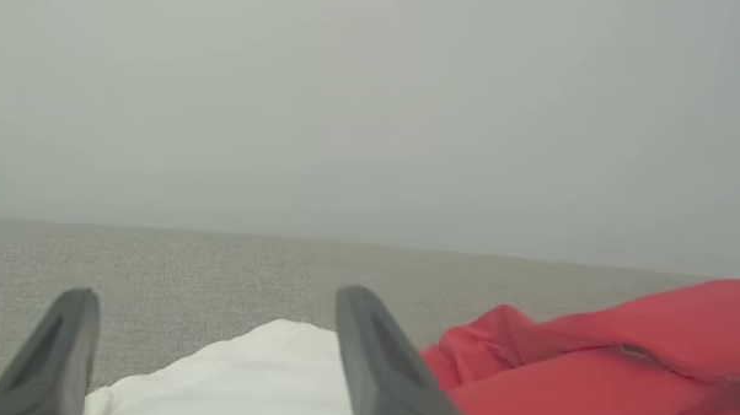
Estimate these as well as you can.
<question>From this vantage point, how far off is the spot at pixel (543, 265)? A rough figure will do.</question>
<answer>Its depth is about 51 centimeters.</answer>
<question>Looking at this photo, would you say the spot at pixel (349, 104) is nearer to the camera than the spot at pixel (499, 343)? Write 1 for yes and 0 for no.</question>
<answer>0</answer>
<question>The spot at pixel (121, 332) or the spot at pixel (133, 6), which one's closer?</question>
<answer>The closer one is the spot at pixel (121, 332).</answer>
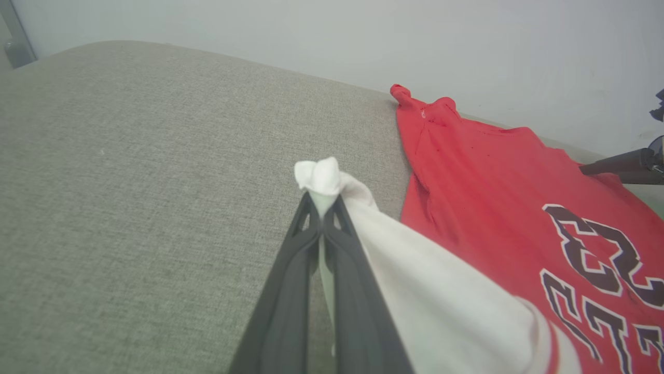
<question>From this vantage point, how far off is the pale wall at pixel (363, 36)? A rough figure will do.</question>
<answer>Its depth is about 49 centimeters.</answer>
<question>Looking at this photo, would you say the spot at pixel (82, 276) is nearer to the camera than the spot at pixel (548, 50)? Write 1 for yes and 0 for no.</question>
<answer>1</answer>
<question>The spot at pixel (298, 122) or the spot at pixel (429, 224), which one's closer?</question>
<answer>The closer one is the spot at pixel (429, 224).</answer>
